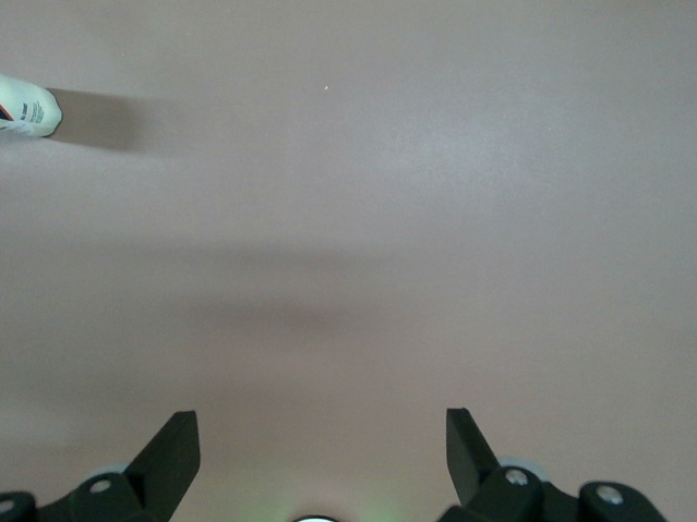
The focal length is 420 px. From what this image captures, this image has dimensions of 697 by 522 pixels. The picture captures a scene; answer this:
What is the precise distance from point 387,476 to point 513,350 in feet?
0.94

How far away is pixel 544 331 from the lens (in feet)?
2.03

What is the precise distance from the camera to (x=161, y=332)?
665 millimetres

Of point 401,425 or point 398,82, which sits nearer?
point 398,82

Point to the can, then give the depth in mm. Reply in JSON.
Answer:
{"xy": [27, 108], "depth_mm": 554}

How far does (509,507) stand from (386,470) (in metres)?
0.65

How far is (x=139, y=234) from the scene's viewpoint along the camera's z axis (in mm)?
644

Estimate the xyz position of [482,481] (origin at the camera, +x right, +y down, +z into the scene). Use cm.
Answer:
(3.6, 5.9, 11.2)

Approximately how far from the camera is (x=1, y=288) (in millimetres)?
673

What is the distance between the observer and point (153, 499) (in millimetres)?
117

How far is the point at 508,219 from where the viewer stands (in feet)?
1.96

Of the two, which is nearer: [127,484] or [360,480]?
[127,484]

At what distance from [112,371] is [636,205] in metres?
0.83

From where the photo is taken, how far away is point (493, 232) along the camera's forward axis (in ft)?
1.98

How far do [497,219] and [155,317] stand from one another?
541 mm

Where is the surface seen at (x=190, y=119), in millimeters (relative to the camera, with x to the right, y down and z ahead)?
(-229, -206, 611)

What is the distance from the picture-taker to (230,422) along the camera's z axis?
0.68 metres

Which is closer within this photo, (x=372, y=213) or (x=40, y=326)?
(x=372, y=213)
